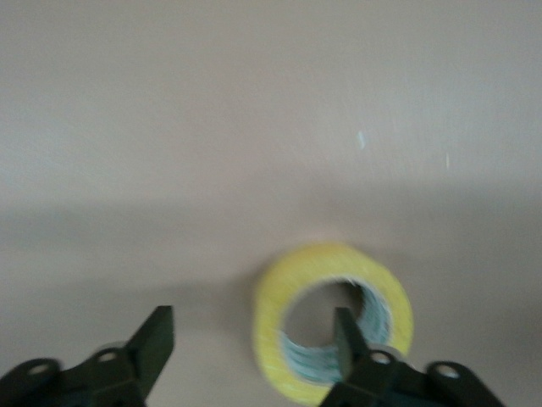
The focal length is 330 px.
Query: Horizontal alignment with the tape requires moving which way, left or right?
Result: right
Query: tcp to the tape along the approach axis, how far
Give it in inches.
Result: 2.6 in
